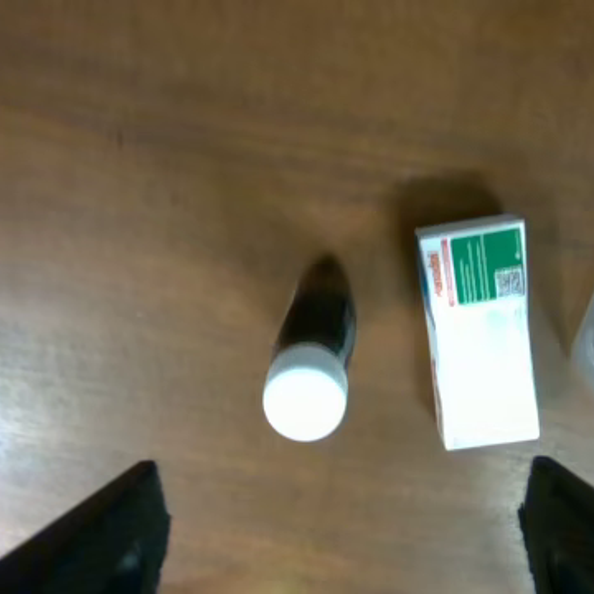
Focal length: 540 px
> Verify: TCP axis passes within 2 cm of the white cap located at (306, 386).
no
> Side of the box located at (471, 249) with respect to the end effector: left or right?
right
> What's the remaining forward stroke to the white cap located at (306, 386) (centimetres)?
8.3 cm
> Guess how far the box located at (471, 249) is from the lens. Report lengths in centimetres.
25.7 cm
